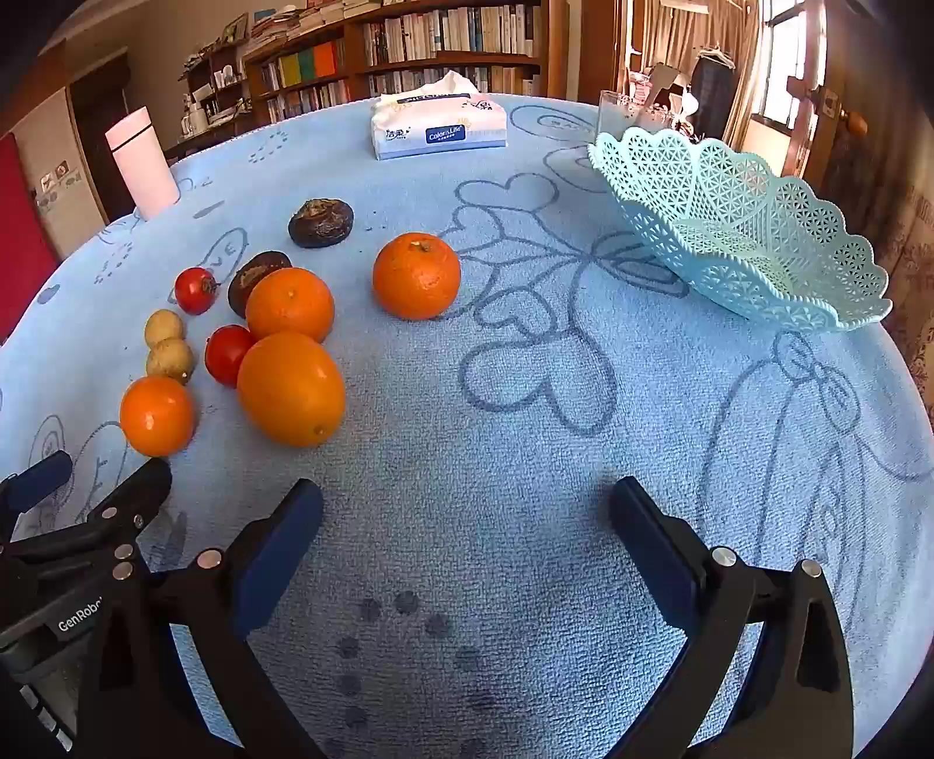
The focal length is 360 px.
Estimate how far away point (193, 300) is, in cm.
16.1
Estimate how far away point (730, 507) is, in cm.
9.9
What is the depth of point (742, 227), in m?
0.196
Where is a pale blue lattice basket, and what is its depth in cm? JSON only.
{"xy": [750, 238], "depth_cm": 19.1}
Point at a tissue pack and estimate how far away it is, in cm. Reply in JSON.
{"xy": [445, 114], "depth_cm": 26.1}
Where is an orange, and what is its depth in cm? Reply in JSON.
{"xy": [416, 272], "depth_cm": 13.6}
